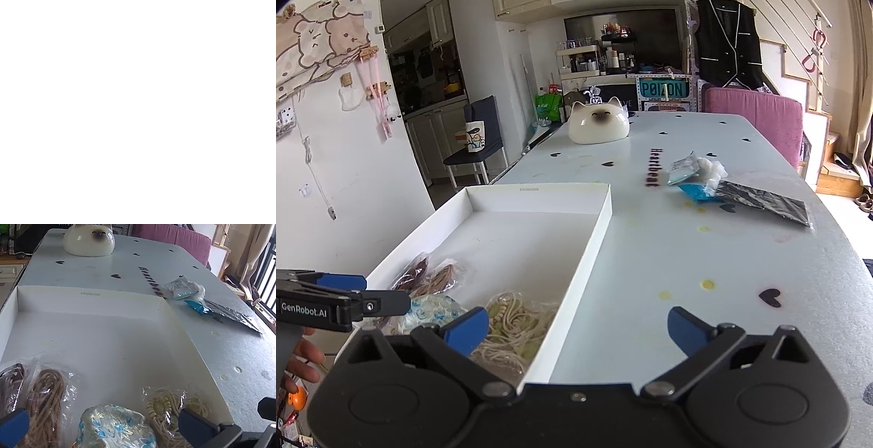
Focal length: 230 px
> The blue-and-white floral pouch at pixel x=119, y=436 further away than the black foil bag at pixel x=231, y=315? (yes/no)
No
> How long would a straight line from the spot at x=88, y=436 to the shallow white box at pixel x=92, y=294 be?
About 27.1 cm
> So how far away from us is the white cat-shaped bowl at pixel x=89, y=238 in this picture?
About 65.4 cm
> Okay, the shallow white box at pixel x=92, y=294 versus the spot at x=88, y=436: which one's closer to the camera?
The spot at x=88, y=436
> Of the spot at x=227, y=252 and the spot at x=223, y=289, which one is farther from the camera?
The spot at x=227, y=252
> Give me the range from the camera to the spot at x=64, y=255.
About 65.7 cm
